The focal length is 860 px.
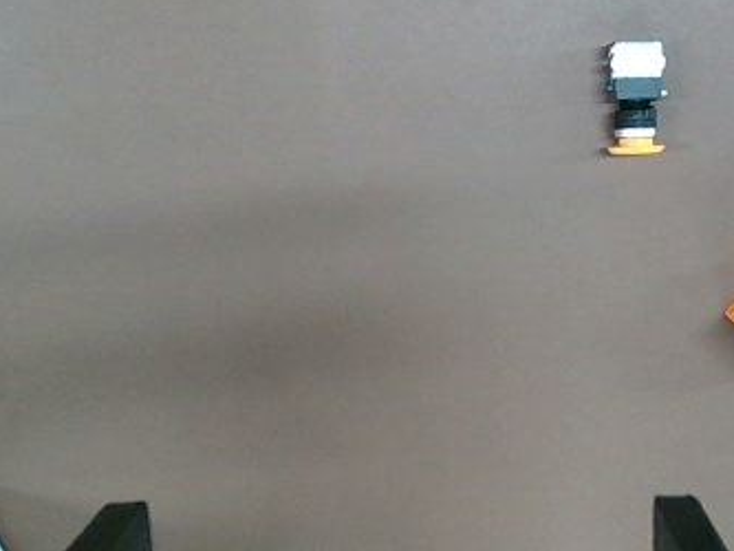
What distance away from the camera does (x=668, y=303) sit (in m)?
0.613

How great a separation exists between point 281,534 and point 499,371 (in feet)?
0.698

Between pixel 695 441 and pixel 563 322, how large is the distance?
14.0cm

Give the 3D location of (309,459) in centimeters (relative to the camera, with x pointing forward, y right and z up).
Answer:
(66.8, -4.1, -13.8)

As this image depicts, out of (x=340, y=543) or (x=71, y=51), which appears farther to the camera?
(x=340, y=543)

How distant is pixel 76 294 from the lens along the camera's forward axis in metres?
0.652

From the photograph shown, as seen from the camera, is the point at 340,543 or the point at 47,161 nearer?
the point at 47,161

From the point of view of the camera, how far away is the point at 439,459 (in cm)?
65.9

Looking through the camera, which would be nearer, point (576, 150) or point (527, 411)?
point (576, 150)

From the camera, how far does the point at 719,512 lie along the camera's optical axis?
0.650 meters

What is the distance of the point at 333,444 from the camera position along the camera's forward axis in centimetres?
66.3

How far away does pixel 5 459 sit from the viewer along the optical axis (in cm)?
68.9

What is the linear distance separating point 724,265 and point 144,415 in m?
0.445

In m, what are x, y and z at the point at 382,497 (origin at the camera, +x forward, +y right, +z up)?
(0.671, 0.014, -0.168)

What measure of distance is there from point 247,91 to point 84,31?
0.393ft

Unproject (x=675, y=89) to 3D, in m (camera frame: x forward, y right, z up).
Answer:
(0.574, 0.218, 0.131)

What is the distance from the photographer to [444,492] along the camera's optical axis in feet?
2.184

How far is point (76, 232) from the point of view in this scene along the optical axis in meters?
0.640

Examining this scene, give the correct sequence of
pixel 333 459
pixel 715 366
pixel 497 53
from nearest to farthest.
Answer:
1. pixel 497 53
2. pixel 715 366
3. pixel 333 459

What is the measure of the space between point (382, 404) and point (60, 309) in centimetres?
24.6

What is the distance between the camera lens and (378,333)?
639 millimetres

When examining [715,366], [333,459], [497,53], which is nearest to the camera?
[497,53]

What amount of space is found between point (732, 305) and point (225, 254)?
0.373 meters
